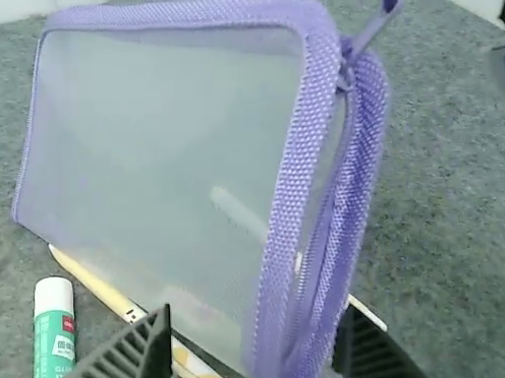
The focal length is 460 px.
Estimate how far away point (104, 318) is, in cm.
25.3
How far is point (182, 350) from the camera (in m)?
0.240
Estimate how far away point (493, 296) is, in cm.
30.1
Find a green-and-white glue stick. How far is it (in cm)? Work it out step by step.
Position in the image: (54, 356)
Edge pixels: (34, 339), (73, 339)
Span in pixels = 73 - 34 = 39 px
Actual span ~ 1.8 cm
Distance from the camera = focal length * actual span / span in pixels = 460 * 1.8 / 39 = 21.2 cm
